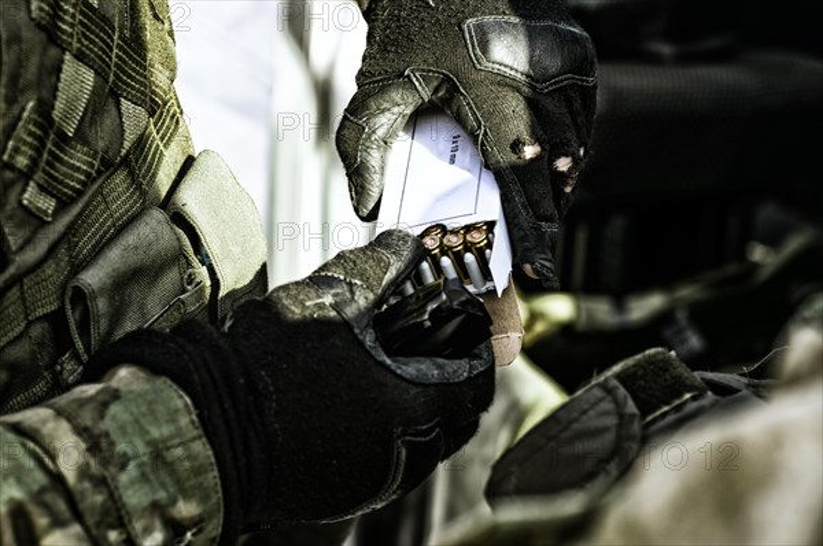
What's the distance to the knuckle pad on glove @ column 531, row 51 from the camera position in millimeters? Roughly is fine.
837mm
Report the depth value at the webbing strap @ column 73, row 93. Report lengths in millimeters. Roughly is fine.
713mm
what depth is the black tactical glove @ column 317, row 393 at
Report lengths in millimeters. Roughly is fine.
681mm
Give an estimate of the distance between the webbing strap @ column 73, row 93 and the knuckle pad on glove @ column 531, row 51. Report lengths in millimeters. Roughly is fine.
257mm
Need the farther of the point at column 189, row 72 and the point at column 52, row 280 from the camera.
the point at column 189, row 72
Please determine how far apart the point at column 52, row 280 and the black tactical glove @ column 317, row 393 are. Report lengths in millimeters. Roughly is fine.
147mm
Please tell me the depth of the point at column 509, row 117 as seen from the camera. Report lengths in millimeters. Roughly is fine.
824mm
distance the point at column 509, row 117 and the point at column 189, row 72
Report lengths in millimeters. Roughly is fine.
271mm
